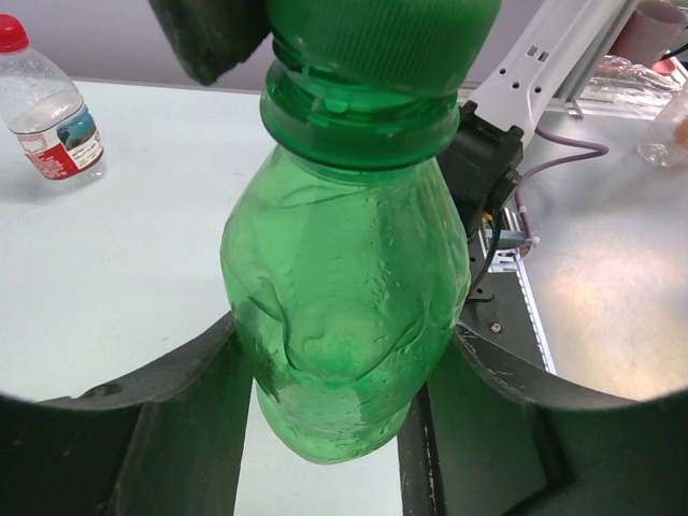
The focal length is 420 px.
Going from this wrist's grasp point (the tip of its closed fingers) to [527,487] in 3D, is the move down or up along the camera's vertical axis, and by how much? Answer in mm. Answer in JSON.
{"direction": "down", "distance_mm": 17}

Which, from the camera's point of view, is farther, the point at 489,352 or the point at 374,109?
the point at 489,352

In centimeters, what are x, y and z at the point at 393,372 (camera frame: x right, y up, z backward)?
(1.1, -2.6, -9.7)

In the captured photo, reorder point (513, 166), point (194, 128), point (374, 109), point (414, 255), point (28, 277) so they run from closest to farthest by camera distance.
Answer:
point (374, 109), point (414, 255), point (513, 166), point (28, 277), point (194, 128)

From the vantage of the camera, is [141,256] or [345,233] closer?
[345,233]

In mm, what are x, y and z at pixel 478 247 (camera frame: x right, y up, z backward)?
(146, 15, -468)

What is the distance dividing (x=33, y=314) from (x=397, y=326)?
421 mm

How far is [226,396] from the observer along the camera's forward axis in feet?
0.32

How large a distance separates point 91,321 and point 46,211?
0.15 metres

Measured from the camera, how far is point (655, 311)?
45.8 cm

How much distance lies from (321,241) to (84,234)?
449 millimetres

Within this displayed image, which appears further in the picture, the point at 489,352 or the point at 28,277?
the point at 28,277

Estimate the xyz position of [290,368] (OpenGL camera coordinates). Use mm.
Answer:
(-13, -24, -95)

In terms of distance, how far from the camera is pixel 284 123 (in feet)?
0.23

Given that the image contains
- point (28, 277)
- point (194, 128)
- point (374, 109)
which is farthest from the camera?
point (194, 128)

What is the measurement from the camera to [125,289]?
0.41 metres

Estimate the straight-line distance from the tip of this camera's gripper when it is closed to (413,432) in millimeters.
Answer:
257

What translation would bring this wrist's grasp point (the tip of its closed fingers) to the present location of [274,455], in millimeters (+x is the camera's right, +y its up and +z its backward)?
(-57, -139, -189)

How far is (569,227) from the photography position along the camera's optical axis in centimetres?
51.7

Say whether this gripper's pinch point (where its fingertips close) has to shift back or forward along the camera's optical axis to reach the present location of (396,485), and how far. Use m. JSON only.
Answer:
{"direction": "forward", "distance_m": 0.188}

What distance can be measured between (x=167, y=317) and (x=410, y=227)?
0.37 metres

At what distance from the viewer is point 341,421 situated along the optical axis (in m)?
0.11

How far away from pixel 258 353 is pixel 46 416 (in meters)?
0.06

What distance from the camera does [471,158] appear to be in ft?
1.22

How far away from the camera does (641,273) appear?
48.8cm

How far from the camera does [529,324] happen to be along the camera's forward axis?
0.43 metres

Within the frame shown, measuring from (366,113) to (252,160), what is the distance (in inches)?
19.27
